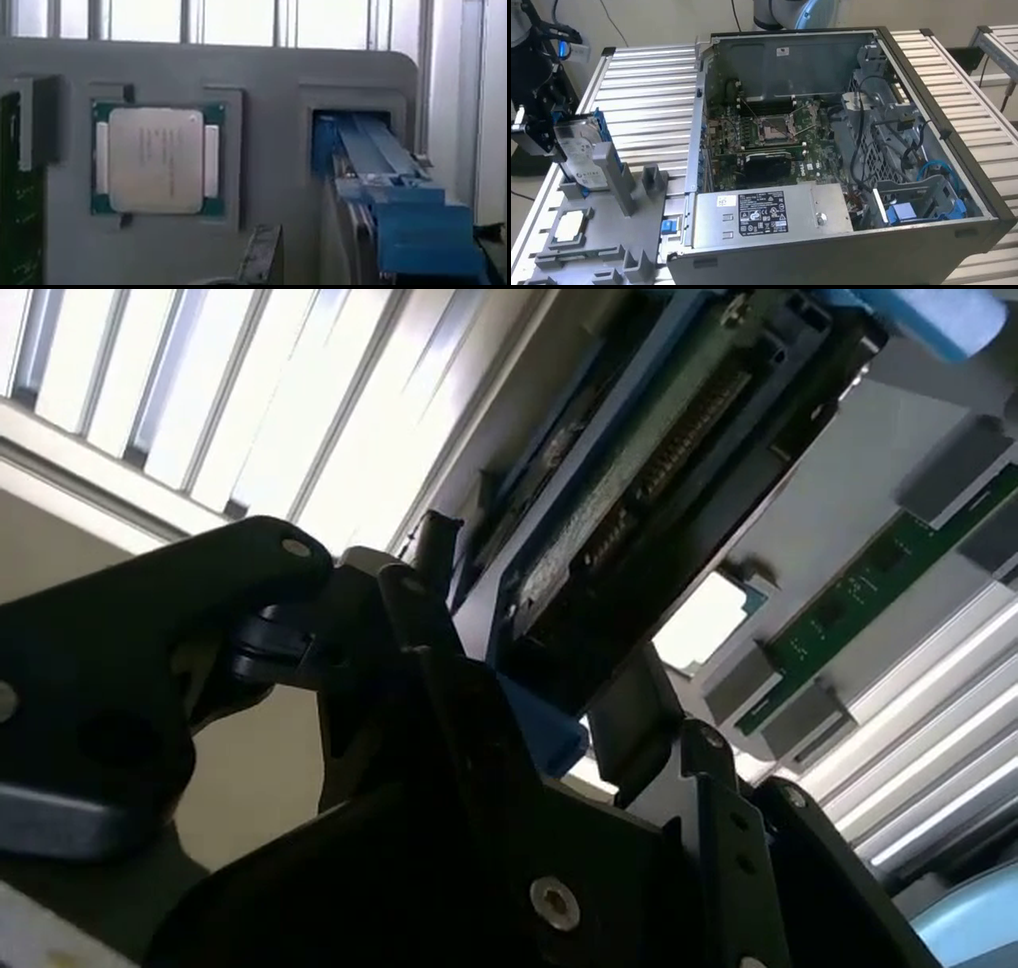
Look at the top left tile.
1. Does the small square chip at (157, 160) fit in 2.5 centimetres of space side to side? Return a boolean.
false
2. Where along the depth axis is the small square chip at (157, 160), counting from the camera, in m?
approximately 0.239 metres
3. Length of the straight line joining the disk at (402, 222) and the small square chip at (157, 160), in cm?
approximately 14.5 centimetres
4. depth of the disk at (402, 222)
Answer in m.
approximately 0.119 metres
